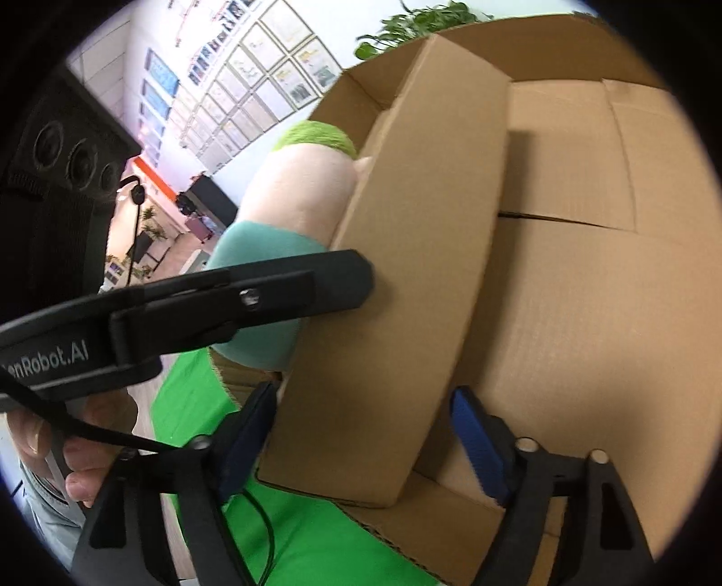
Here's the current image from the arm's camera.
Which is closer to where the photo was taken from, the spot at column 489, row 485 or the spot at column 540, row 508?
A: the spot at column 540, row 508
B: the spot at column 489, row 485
A
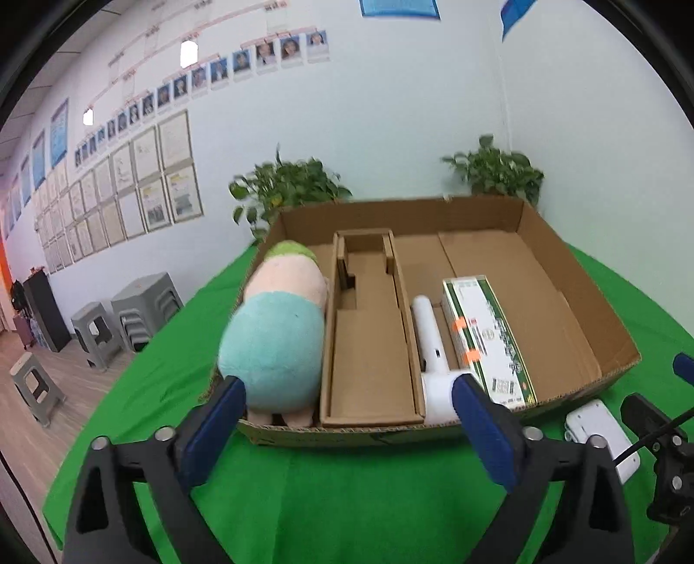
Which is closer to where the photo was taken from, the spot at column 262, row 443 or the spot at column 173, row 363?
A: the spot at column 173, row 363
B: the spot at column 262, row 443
B
